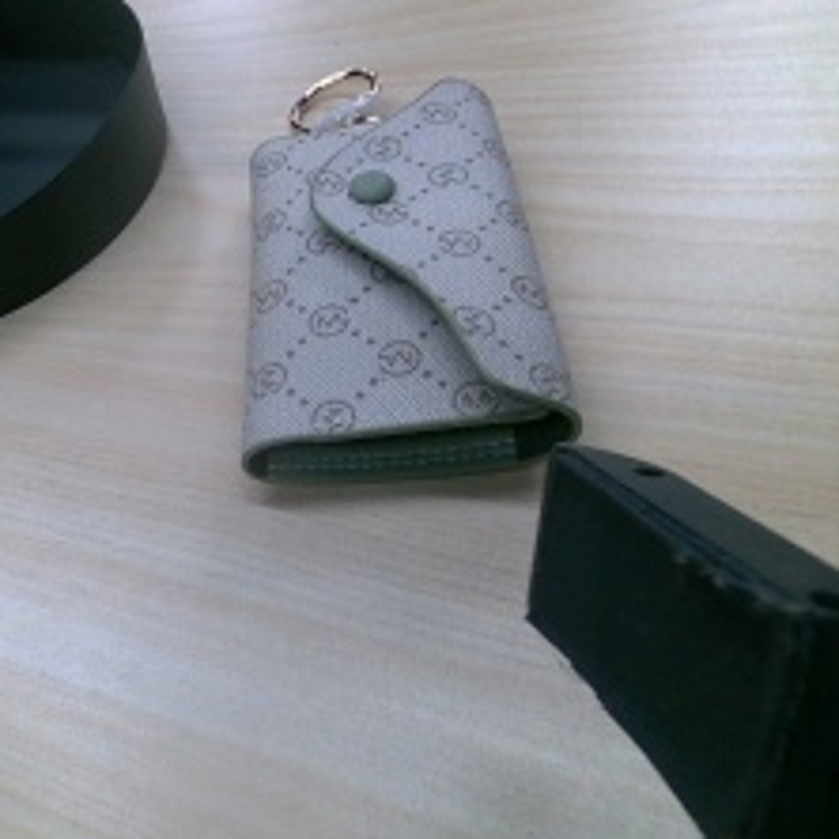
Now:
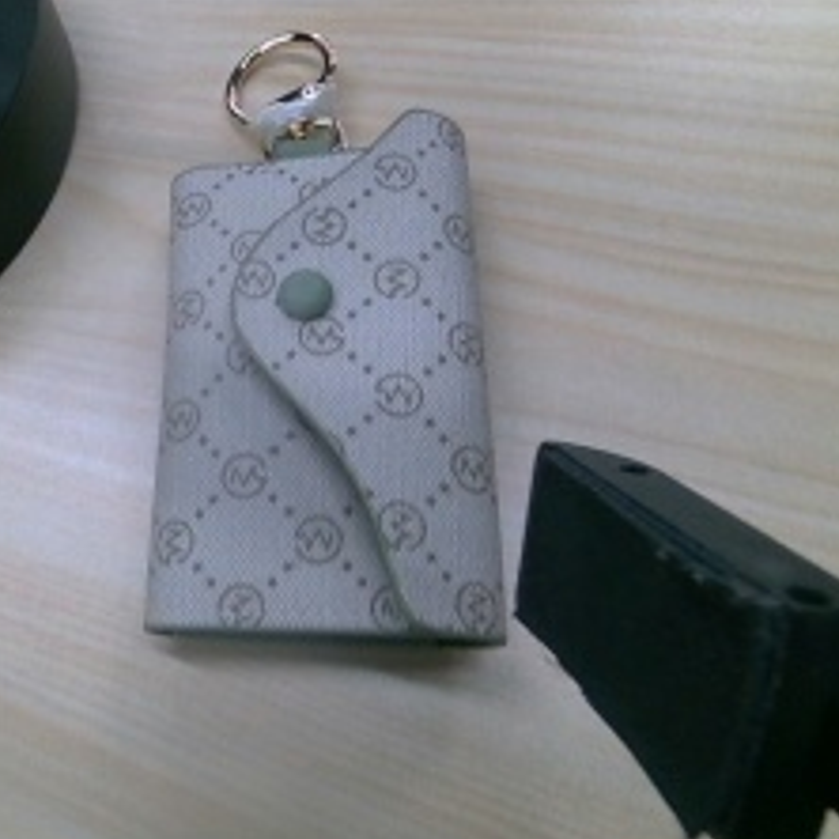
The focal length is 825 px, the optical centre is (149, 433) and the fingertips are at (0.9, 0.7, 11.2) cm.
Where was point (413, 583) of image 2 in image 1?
[490, 358]
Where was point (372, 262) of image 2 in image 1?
[425, 167]
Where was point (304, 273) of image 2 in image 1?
[370, 173]
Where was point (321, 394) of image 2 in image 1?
[393, 245]
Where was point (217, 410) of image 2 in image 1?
[301, 281]
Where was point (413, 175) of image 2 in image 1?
[453, 115]
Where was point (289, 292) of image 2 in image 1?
[359, 186]
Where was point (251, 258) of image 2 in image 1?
[324, 171]
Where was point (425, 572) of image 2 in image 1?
[499, 352]
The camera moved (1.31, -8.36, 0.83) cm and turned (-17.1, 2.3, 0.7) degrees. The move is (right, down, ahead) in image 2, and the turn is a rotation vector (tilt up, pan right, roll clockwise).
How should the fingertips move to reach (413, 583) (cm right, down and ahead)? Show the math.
In image 1: (490, 358)
Lens distortion: small
Without the rotation = (490, 358) rotated by (17.1, -2.3, -0.7) degrees = (473, 94)
Parallax in y = 94 - 583 = -489 px
Pixels from centre = 94 - 433 = -339 px
Depth = (focal length * move down - pixels from centre * move ahead) / parallax = (825 * (-8.36) - (-339) * 0.83) / (-489) = (-6897 - (-281.37)) / (-489) = -6615.63 / (-489) = 13.5 cm
Right of the camera = (x - centre x) * depth / focal length = (413 - 149) * 13.5 / 825 = 4.3 cm
Down from the camera = (y - centre y) * depth / focal length = (583 - 433) * 13.5 / 825 = 2.5 cm
From the fingertips = (right, down, depth) - fingertips = (4.3, 2.5, 13.5) - (0.9, 0.7, 11.2) = (3.4, 1.8, 2.3) cm
If I closed now, would that point be between the fingertips? no
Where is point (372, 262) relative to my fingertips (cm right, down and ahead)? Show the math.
In image 1: (425, 167)
Lens distortion: small
Without the rotation = (425, 167) rotated by (17.1, -2.3, -0.7) degrees = (424, -142)
Parallax in y = -142 - 262 = -404 px
Pixels from centre = -142 - 433 = -575 px
Depth = (focal length * move down - pixels from centre * move ahead) / parallax = (825 * (-8.36) - (-575) * 0.83) / (-404) = (-6897 - (-477.25)) / (-404) = -6419.75 / (-404) = 15.9 cm
Right of the camera = (x - centre x) * depth / focal length = (372 - 149) * 15.9 / 825 = 4.3 cm
Down from the camera = (y - centre y) * depth / focal length = (262 - 433) * 15.9 / 825 = -3.3 cm
From the fingertips = (right, down, depth) - fingertips = (4.3, -3.3, 15.9) - (0.9, 0.7, 11.2) = (3.4, -4.0, 4.7) cm
If I closed now, would that point be between the fingertips? no
